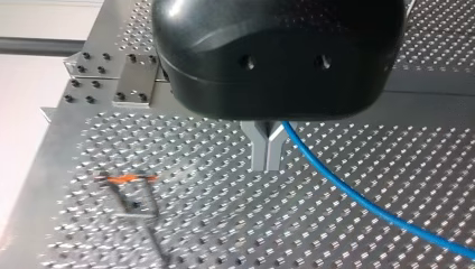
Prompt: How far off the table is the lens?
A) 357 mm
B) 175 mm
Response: A) 357 mm

